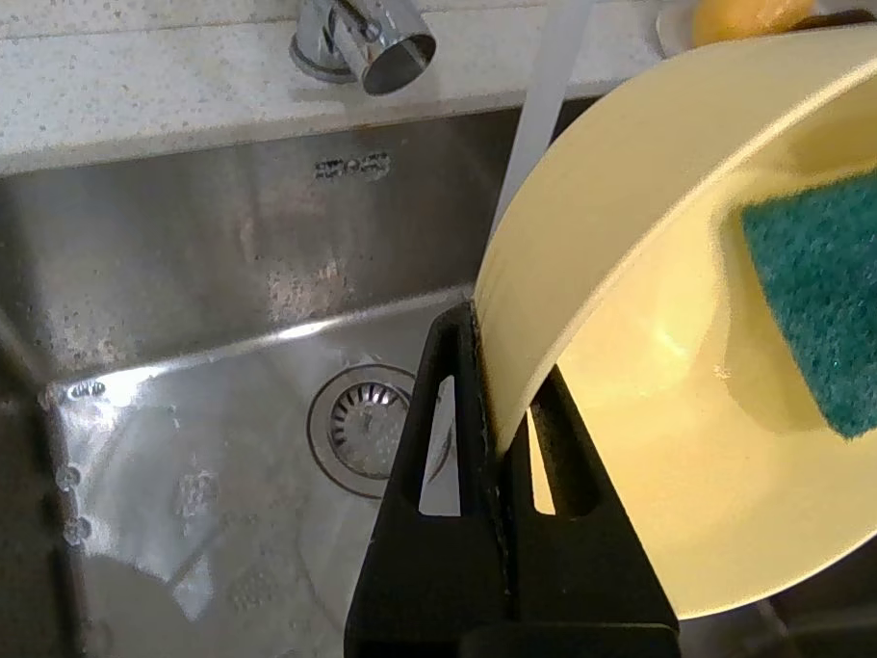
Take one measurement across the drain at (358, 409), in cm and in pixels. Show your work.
Physical size ~ 10.6 cm
Edges: (336, 482), (372, 364)
Size in the image = sqrt((372 - 336)**2 + (482 - 364)**2) = 123 px
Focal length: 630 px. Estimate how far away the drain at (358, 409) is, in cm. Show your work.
Depth = focal length * physical size / size in the image = 630 * 10.6 / 123 = 54.3 cm
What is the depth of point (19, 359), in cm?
43.0
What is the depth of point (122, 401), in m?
0.479
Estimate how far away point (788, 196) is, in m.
0.142
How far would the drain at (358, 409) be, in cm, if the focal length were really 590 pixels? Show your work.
Depth = focal length * physical size / size in the image = 590 * 10.6 / 123 = 50.8 cm
